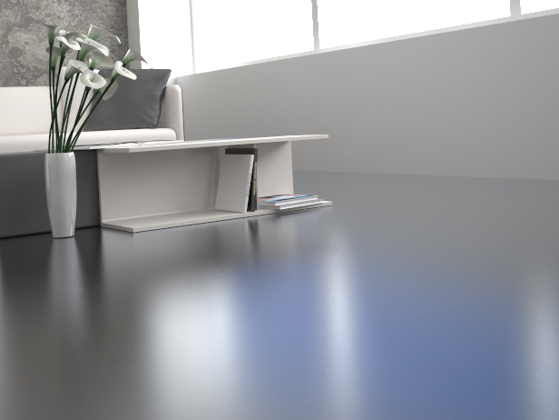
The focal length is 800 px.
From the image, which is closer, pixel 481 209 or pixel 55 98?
pixel 55 98

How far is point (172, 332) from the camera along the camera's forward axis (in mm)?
1552

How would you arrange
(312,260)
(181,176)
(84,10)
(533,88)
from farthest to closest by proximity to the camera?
(84,10) > (533,88) > (181,176) > (312,260)

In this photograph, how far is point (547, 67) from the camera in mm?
4161

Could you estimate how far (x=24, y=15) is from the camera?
7164mm

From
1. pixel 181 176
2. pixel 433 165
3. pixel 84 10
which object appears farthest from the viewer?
pixel 84 10

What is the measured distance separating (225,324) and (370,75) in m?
3.99

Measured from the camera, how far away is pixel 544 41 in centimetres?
416

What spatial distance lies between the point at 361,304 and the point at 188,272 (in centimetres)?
62

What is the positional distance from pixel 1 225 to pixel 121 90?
2374 mm

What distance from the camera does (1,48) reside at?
7080 millimetres

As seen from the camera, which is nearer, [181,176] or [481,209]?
[481,209]

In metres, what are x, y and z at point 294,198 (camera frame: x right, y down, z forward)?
(0.06, -0.05, 3.46)

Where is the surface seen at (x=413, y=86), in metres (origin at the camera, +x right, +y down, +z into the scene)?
(0.85, -0.78, 5.02)

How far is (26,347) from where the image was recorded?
4.93 feet

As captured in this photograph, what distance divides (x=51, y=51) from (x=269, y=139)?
0.96m

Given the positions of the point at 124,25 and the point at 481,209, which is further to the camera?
the point at 124,25

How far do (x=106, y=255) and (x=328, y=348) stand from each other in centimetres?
129

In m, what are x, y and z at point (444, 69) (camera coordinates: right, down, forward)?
(1.00, -0.85, 4.78)

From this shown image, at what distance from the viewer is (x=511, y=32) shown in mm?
4325

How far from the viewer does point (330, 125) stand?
227 inches

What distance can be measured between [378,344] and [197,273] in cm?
84

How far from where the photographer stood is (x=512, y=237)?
2427 millimetres
